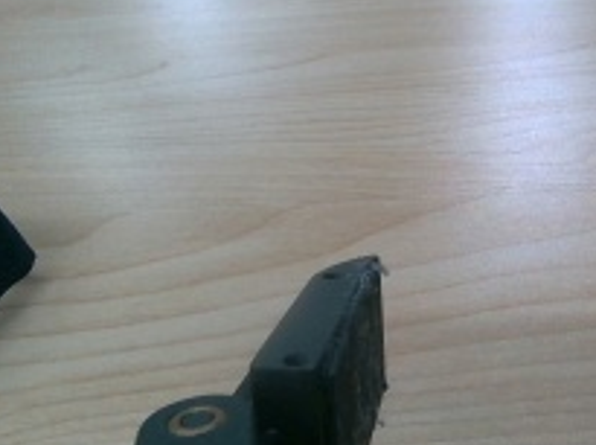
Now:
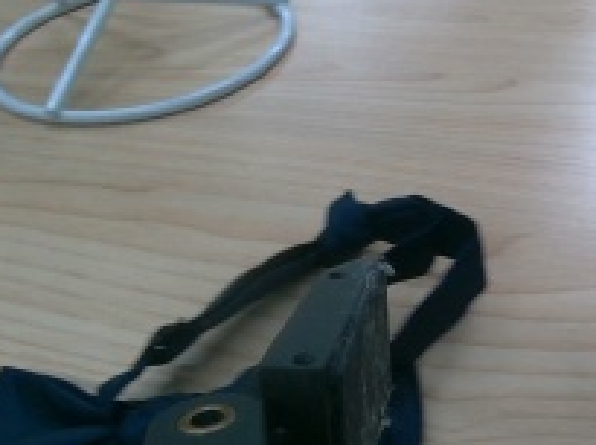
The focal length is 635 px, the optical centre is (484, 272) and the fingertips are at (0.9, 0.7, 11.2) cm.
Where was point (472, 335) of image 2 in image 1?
[19, 328]
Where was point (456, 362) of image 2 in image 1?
out of view
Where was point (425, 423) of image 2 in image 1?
out of view
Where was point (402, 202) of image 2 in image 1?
out of view
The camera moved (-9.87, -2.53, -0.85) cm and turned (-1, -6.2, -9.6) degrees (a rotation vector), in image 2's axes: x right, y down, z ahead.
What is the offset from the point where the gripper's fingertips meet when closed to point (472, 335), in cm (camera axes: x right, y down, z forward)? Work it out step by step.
Same point in image 1: (19, 328)
Lens distortion: small
With the camera's turn undone = (19, 328) rotated by (1, 6.2, 9.6) degrees = (115, 246)
Parallax in x = 115 - 472 = -357 px
Pixels from centre = 115 - 484 = -369 px
Depth = (focal length * move right - pixels from centre * move ahead) / parallax = (635 * (-9.87) - (-369) * (-0.85)) / (-357) = (-6267.45 - 313.65) / (-357) = -6581.1 / (-357) = 18.4 cm
Right of the camera = (x - centre x) * depth / focal length = (472 - 484) * 18.4 / 635 = -0.3 cm
Down from the camera = (y - centre y) * depth / focal length = (335 - 272) * 18.4 / 635 = 1.8 cm
From the fingertips = (right, down, depth) - fingertips = (-0.3, 1.8, 18.4) - (0.9, 0.7, 11.2) = (-1.2, 1.1, 7.2) cm
Between the fingers? no
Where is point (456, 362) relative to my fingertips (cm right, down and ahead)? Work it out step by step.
Same point in image 1: out of view, so can't triangulate
Estimated depth ~ 17.6 cm
Right of the camera = (x - centre x) * depth / focal length = (456 - 484) * 17.6 / 635 = -0.8 cm
Down from the camera = (y - centre y) * depth / focal length = (362 - 272) * 17.6 / 635 = 2.5 cm
From the fingertips = (right, down, depth) - fingertips = (-0.8, 2.5, 17.6) - (0.9, 0.7, 11.2) = (-1.7, 1.8, 6.4) cm
Between the fingers? no
